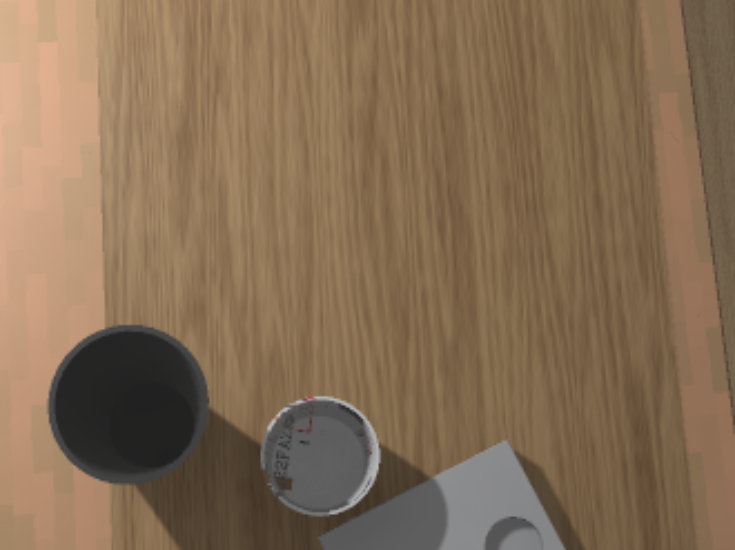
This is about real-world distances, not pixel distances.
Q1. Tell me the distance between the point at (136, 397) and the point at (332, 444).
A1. ~0.106 metres

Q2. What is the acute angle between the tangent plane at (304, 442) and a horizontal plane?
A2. ~0 deg

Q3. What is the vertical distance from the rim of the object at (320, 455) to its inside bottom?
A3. ~0.049 metres

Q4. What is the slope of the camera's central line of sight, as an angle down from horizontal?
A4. ~78 deg

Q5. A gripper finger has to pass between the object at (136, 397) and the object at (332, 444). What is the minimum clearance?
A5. ~0.030 metres

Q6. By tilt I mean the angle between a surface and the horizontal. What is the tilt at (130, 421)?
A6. ~0 deg

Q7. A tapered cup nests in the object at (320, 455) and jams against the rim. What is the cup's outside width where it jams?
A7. ~0.055 metres

